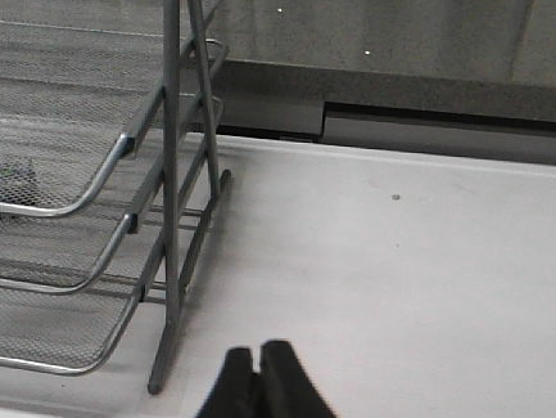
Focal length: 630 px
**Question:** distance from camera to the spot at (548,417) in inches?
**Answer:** About 17.4 inches

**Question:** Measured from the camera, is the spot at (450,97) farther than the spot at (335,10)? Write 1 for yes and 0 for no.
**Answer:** 0

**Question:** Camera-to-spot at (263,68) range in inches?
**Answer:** About 26.5 inches

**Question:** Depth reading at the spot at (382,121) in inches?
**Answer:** About 27.5 inches

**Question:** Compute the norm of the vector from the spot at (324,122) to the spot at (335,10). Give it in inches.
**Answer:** About 7.2 inches

